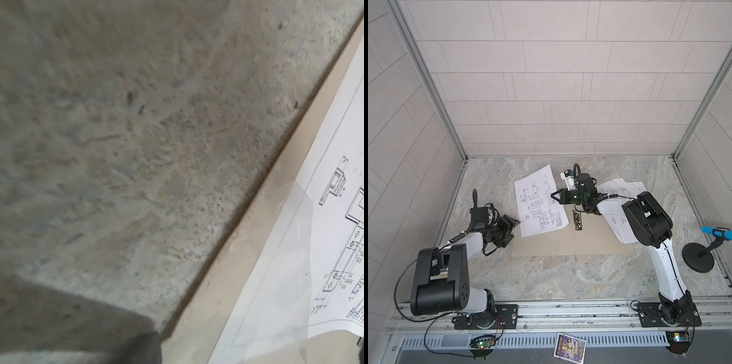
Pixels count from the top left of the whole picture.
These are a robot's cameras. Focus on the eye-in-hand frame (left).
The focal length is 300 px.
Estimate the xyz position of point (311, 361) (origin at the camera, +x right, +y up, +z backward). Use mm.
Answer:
(92, -121, -204)

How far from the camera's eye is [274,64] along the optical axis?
84 millimetres

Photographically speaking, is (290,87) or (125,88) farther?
(290,87)

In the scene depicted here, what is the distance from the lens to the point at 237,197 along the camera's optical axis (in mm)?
98

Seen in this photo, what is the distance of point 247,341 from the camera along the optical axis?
137 mm

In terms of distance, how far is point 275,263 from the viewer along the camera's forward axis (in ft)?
0.41

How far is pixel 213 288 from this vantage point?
0.11 metres

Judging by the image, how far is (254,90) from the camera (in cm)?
8.4

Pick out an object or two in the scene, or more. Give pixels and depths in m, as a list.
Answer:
- desk (30,73): 0.058 m
- open tan folder (283,171): 0.105 m

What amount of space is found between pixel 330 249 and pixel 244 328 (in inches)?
2.34

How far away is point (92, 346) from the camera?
0.09 metres

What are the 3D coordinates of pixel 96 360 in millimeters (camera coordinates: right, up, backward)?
(-21, -44, -91)

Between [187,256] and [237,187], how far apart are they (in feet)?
0.08

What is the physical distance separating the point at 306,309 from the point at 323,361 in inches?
3.85

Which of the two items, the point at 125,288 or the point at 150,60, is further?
the point at 125,288

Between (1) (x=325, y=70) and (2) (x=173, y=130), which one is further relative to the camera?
(1) (x=325, y=70)

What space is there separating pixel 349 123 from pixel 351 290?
0.12 meters

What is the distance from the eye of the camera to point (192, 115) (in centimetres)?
7.7
